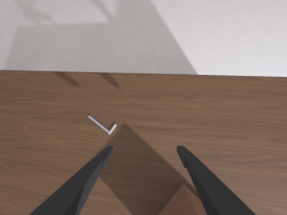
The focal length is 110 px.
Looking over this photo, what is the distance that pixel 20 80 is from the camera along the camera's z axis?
0.929ft

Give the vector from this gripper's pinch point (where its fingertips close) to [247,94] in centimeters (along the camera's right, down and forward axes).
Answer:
(19.3, -7.3, 7.9)

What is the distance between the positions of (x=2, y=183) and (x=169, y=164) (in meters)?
0.354

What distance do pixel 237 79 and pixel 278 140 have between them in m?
0.122

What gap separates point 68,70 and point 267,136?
5.302 ft

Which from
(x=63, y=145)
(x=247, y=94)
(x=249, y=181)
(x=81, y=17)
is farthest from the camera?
(x=81, y=17)

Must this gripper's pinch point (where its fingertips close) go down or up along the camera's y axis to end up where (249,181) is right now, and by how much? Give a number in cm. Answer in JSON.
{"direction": "down", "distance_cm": 7.4}

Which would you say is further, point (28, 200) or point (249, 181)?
point (28, 200)

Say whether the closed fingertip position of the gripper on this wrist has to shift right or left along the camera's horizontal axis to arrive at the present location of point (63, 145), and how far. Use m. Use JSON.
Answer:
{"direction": "left", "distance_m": 0.171}

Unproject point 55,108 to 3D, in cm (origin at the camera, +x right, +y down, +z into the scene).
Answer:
(-20.1, 0.3, 25.7)

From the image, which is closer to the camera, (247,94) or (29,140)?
(247,94)

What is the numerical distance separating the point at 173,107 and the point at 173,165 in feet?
0.354

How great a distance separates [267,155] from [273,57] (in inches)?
56.19

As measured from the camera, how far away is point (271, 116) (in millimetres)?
201

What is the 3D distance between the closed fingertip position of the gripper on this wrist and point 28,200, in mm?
288

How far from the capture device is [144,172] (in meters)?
0.211

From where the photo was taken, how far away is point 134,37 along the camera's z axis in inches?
50.31

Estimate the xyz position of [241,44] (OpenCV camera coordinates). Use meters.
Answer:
(0.957, -0.614, 1.111)

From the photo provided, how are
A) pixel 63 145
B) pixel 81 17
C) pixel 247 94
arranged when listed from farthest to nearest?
1. pixel 81 17
2. pixel 63 145
3. pixel 247 94

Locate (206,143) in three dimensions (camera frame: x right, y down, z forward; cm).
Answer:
(11.6, 6.5, 20.6)

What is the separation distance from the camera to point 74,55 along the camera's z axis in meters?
1.334

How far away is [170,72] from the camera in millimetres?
1151

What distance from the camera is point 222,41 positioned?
1.141 meters

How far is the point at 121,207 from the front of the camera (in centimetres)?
20.5

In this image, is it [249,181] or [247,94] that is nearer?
[249,181]

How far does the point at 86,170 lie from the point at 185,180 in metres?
0.180

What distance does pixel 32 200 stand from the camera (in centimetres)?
22.7
